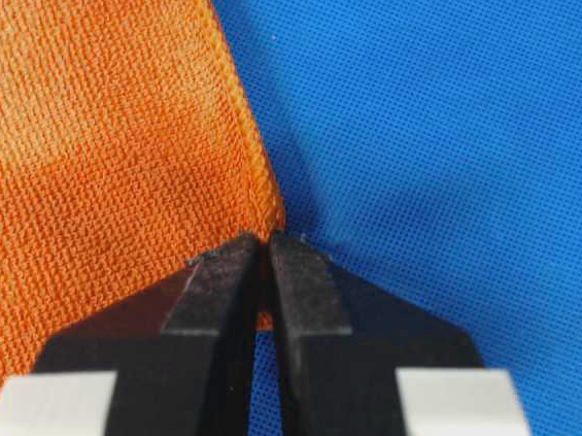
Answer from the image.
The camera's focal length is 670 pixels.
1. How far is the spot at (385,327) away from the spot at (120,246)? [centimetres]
Approximately 7.9 centimetres.
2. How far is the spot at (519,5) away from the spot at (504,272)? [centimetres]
Approximately 7.3 centimetres.
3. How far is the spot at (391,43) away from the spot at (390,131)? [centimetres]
Approximately 2.4 centimetres.
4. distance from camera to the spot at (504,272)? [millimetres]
That's 172 millimetres.
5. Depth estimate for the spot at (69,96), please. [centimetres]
It's roughly 15.5 centimetres from the lens.
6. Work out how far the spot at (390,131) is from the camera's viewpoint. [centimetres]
Around 17.6 centimetres.
